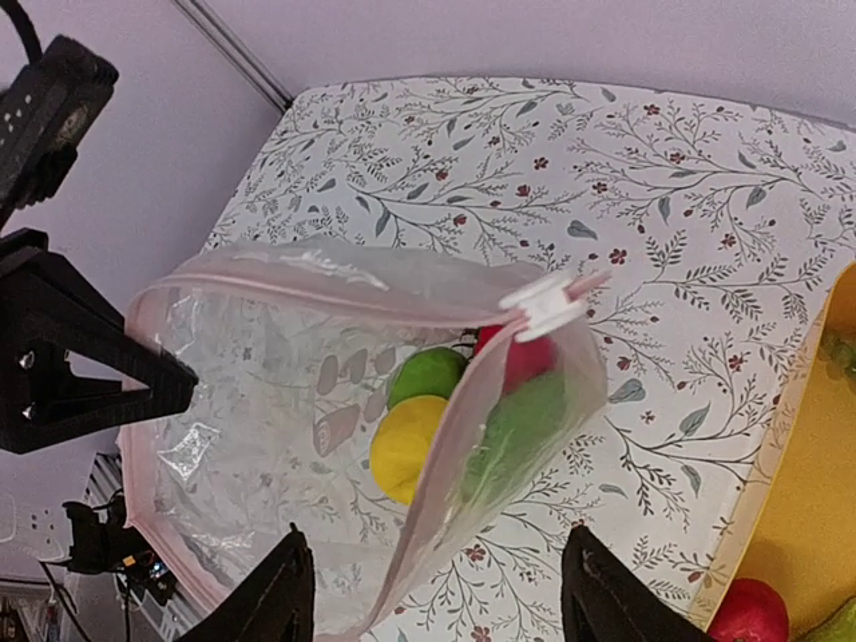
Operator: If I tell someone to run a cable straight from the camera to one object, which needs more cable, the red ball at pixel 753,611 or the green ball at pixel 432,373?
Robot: The green ball.
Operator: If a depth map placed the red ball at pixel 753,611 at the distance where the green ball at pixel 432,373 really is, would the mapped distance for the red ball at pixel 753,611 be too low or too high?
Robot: Too high.
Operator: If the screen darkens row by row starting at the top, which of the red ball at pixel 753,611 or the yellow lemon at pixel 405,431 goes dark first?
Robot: The yellow lemon.
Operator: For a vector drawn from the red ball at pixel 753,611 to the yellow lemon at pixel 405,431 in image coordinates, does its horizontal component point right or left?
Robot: Left.
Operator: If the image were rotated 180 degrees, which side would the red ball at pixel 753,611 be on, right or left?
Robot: Left.
